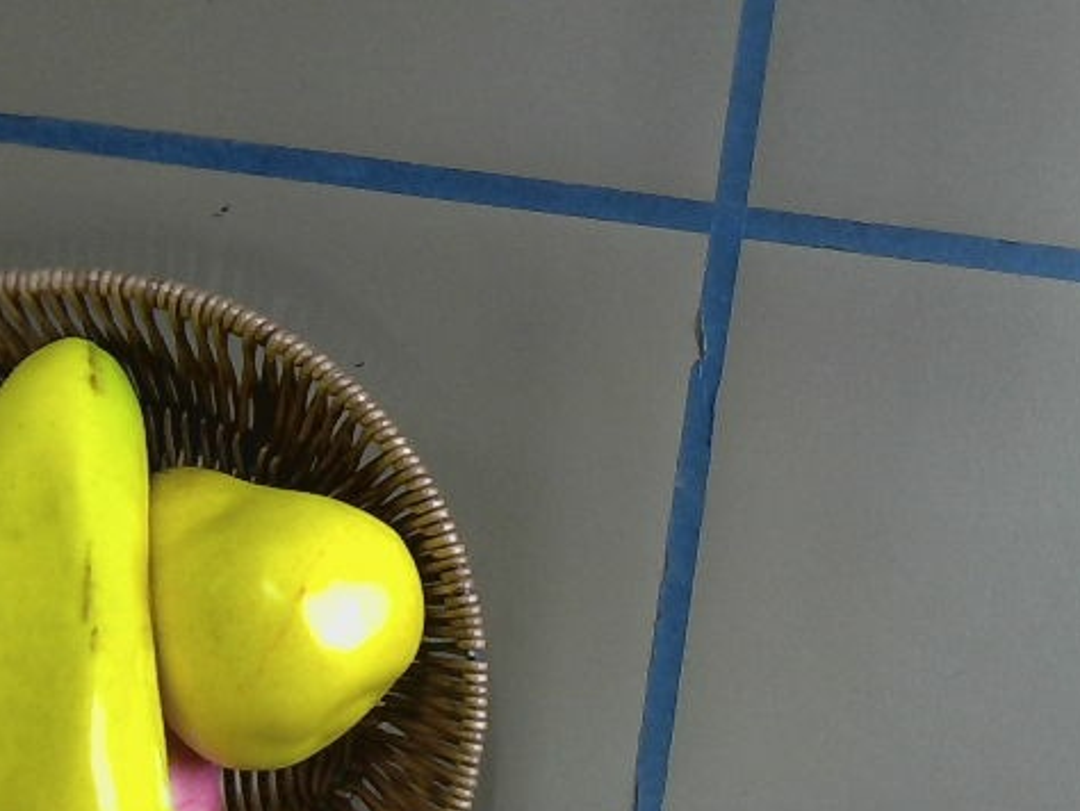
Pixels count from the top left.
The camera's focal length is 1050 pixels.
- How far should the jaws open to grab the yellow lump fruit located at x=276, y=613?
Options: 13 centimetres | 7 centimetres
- 7 centimetres
